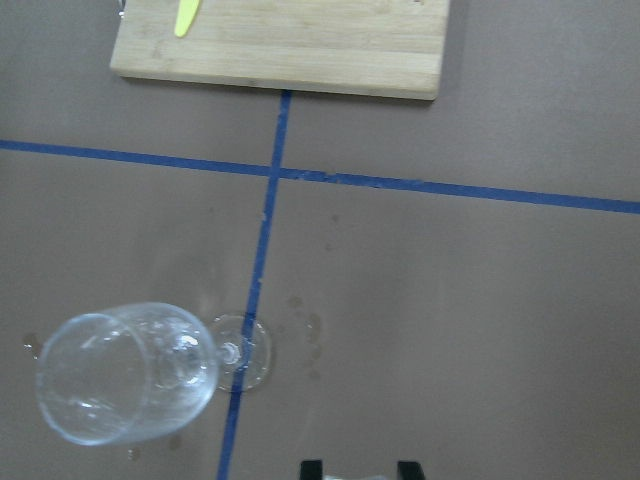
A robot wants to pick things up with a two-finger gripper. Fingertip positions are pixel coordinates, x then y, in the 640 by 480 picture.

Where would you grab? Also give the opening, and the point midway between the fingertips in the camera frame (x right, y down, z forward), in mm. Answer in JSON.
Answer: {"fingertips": [[122, 290], [141, 457]], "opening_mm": 90, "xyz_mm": [-104, 73, 254]}

